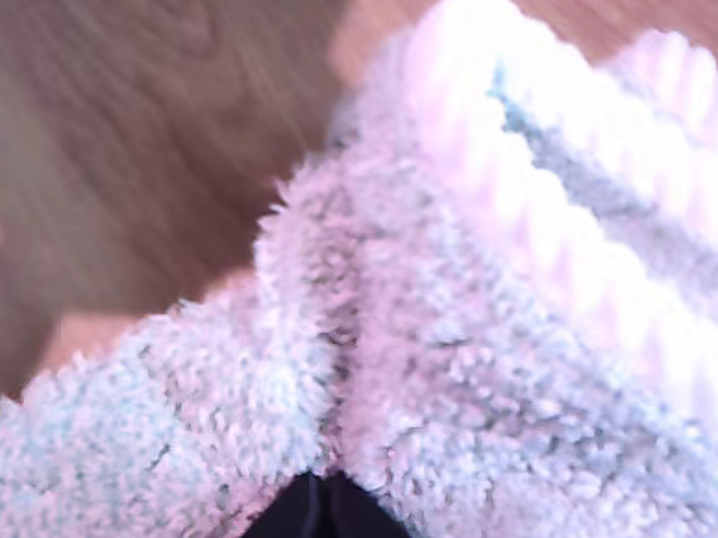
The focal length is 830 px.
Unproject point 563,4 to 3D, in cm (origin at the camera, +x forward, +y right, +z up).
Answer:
(16.7, 3.9, 5.0)

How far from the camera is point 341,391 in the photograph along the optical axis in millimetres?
122

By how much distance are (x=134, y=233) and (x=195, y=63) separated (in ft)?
0.132

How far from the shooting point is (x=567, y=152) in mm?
126

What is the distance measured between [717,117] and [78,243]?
11.5 cm

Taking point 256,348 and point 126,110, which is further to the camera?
point 126,110

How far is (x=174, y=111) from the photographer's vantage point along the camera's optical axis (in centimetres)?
17.4

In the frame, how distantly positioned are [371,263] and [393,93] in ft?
0.081

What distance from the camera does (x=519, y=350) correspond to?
0.111 m

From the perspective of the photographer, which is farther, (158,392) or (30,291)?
(30,291)

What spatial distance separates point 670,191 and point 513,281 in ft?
0.094

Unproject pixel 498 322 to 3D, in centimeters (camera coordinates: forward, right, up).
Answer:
(11.2, 1.8, -0.7)

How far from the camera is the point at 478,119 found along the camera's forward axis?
0.384 ft

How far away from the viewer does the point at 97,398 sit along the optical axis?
127 millimetres

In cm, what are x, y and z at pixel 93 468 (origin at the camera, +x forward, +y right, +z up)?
(12.2, -4.0, -3.0)

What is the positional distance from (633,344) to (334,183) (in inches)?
1.99

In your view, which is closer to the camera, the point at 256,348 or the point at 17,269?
the point at 256,348

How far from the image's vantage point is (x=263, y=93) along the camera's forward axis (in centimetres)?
17.1

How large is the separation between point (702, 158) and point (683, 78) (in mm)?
14

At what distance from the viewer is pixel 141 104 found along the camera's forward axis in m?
0.176

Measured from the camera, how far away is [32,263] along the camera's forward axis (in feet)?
0.539
